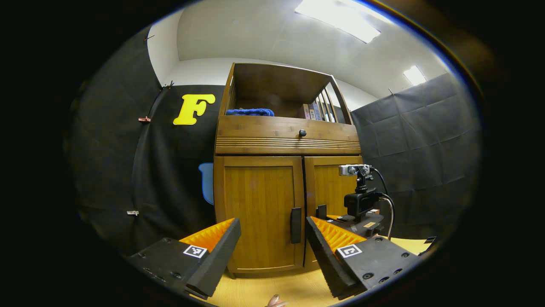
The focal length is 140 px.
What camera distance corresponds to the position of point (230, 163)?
399mm

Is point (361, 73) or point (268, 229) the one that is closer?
point (268, 229)

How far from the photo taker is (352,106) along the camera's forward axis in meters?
1.80

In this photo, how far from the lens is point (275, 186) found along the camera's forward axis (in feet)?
1.34

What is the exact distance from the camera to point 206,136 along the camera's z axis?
2.780 feet

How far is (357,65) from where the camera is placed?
1.53 m

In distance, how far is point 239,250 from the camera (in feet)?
1.10

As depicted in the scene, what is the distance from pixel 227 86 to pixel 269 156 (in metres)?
0.42

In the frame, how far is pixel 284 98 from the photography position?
0.92 m

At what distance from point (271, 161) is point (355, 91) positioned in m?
2.72

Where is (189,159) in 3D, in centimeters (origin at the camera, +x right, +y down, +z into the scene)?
(-53.1, 3.8, 77.3)

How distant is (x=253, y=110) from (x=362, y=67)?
100.25 inches

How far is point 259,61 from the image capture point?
1.52m

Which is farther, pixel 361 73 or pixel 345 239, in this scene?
pixel 361 73

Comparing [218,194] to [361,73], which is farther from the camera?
[361,73]

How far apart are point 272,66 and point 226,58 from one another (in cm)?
128.7

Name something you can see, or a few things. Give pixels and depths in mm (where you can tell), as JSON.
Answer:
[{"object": "small knob", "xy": [302, 132], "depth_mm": 453}, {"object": "shoe cabinet", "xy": [287, 170], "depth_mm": 423}, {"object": "tabletop", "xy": [272, 290]}, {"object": "blue cloth", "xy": [250, 112], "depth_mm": 509}]

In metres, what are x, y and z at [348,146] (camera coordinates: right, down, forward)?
(0.313, -0.039, 0.487)
